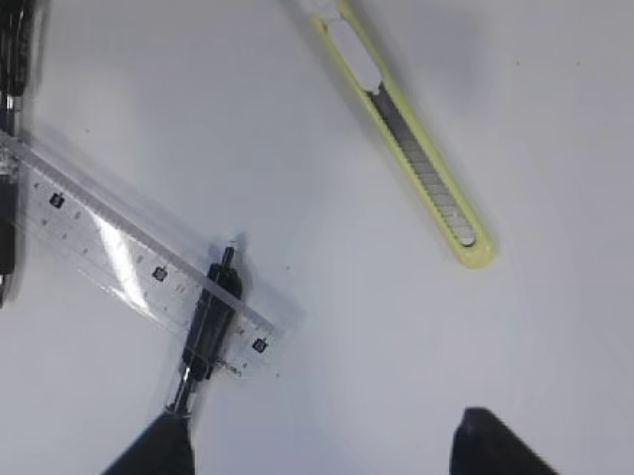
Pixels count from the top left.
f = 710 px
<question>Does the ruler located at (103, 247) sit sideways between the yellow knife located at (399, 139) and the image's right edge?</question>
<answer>no</answer>
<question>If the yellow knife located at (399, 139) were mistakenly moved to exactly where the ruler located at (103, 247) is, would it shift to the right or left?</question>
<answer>left</answer>
